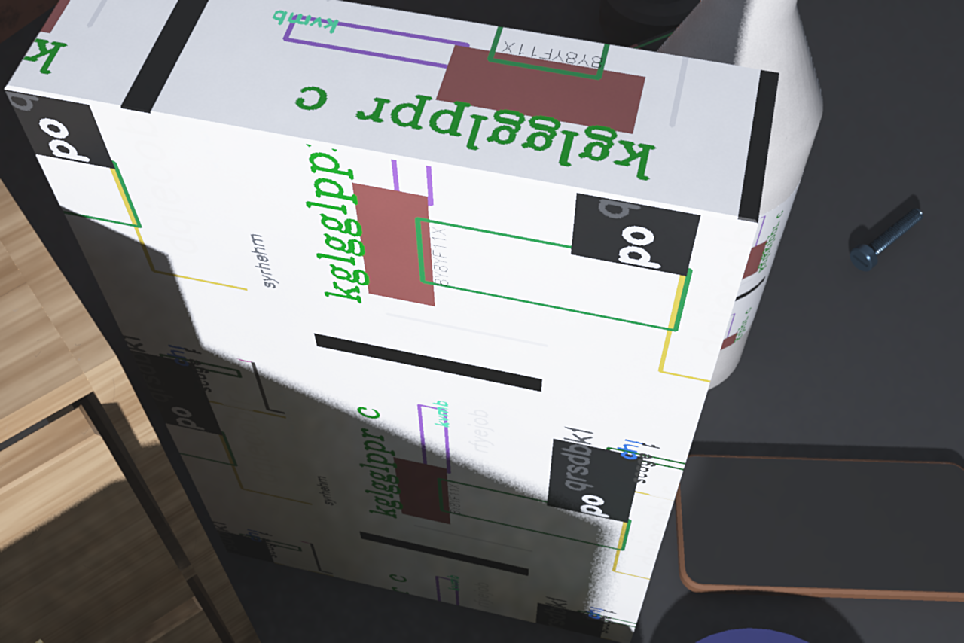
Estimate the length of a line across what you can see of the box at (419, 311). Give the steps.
Actual span ~ 19.8 cm
Edge pixels: (85, 257), (715, 360)
Span in the image = sqrt((715 - 85)**2 + (360 - 257)**2) = 638 px
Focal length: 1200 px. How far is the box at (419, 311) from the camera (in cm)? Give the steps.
Depth = focal length * actual span / span in the image = 1200 * 19.8 / 638 = 37.2 cm
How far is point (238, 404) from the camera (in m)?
0.444
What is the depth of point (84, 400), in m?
0.468
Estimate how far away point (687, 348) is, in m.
0.342
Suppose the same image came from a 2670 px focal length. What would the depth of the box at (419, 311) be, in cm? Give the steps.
Depth = focal length * actual span / span in the image = 2670 * 19.8 / 638 = 82.9 cm
